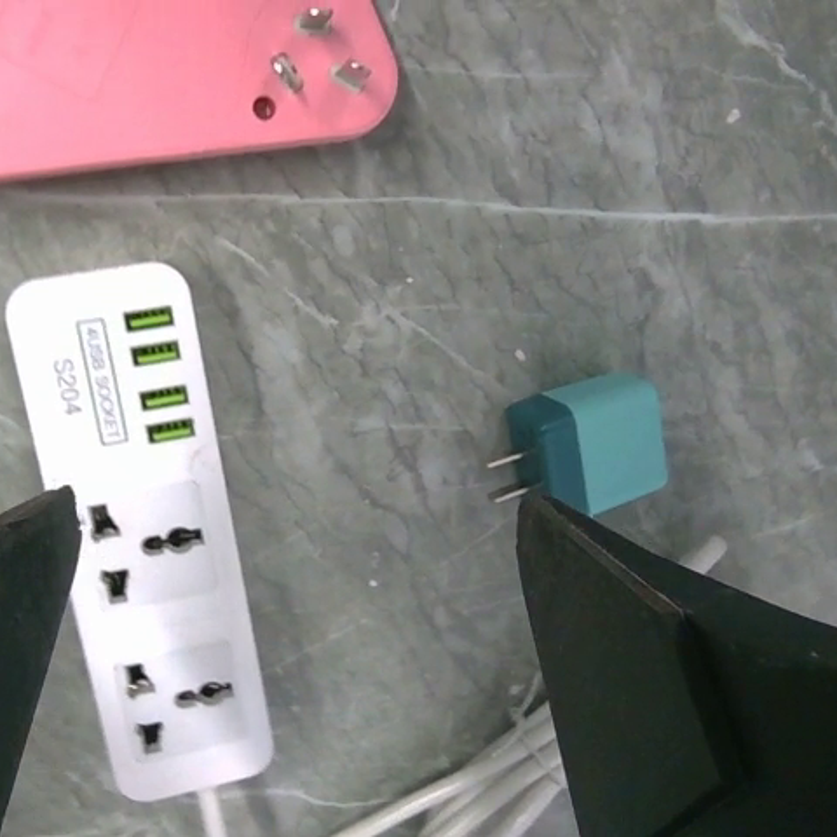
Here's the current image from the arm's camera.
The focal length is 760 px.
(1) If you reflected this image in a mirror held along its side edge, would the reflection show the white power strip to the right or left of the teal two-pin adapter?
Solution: right
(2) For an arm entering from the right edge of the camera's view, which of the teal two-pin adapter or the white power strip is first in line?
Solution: the teal two-pin adapter
